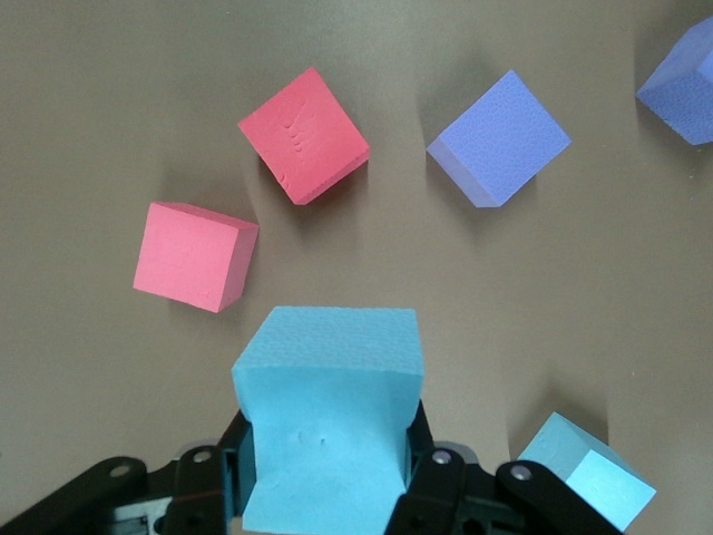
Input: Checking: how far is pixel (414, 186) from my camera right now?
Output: 33.3 cm
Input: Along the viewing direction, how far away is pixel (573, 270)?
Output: 34.2 cm
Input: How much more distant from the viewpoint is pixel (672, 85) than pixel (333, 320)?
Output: 12.3 cm
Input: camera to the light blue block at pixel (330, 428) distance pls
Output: 13.5 cm
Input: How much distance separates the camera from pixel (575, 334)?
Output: 35.0 cm
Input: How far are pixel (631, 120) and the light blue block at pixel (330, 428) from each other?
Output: 33.1 cm
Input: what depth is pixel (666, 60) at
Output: 31.4 cm
